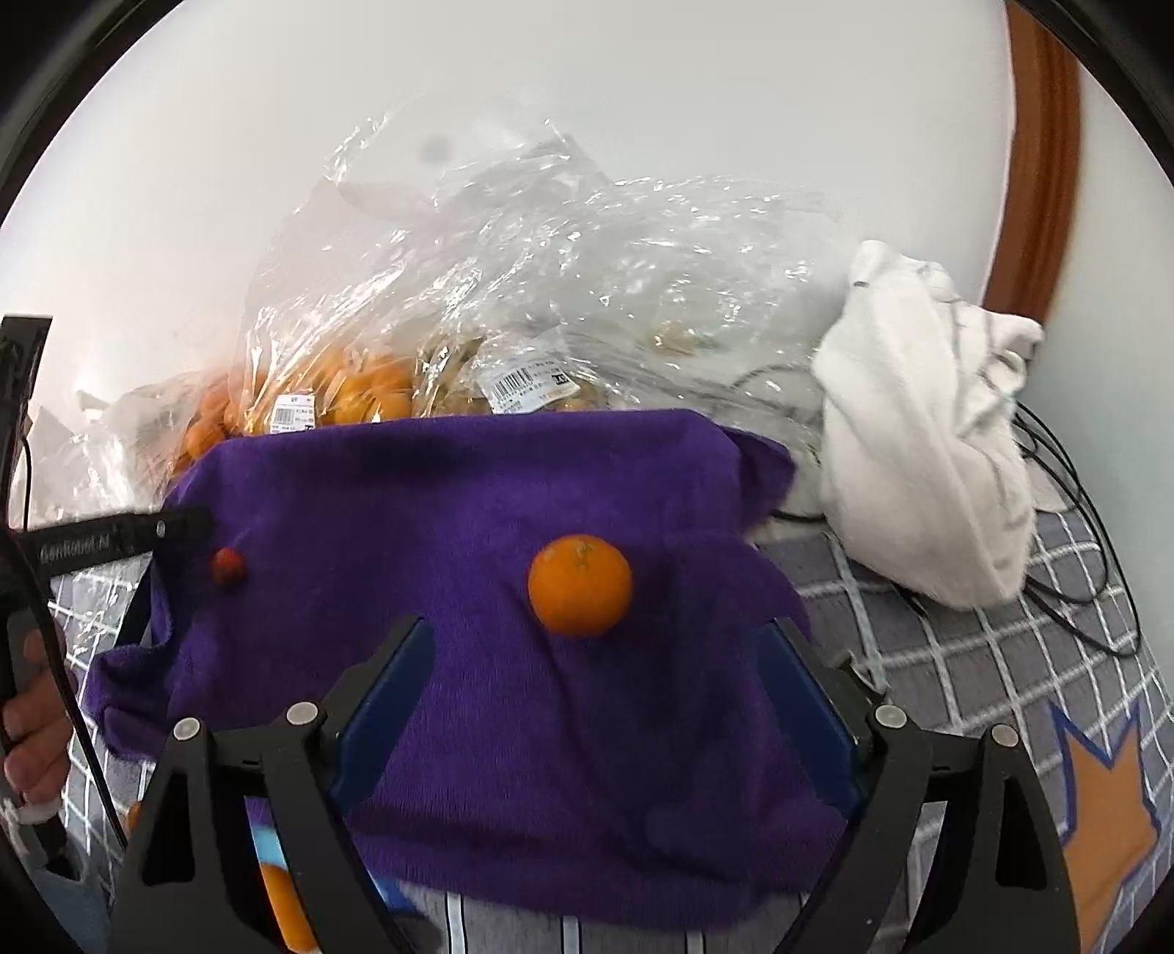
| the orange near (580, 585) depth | 6 inches |
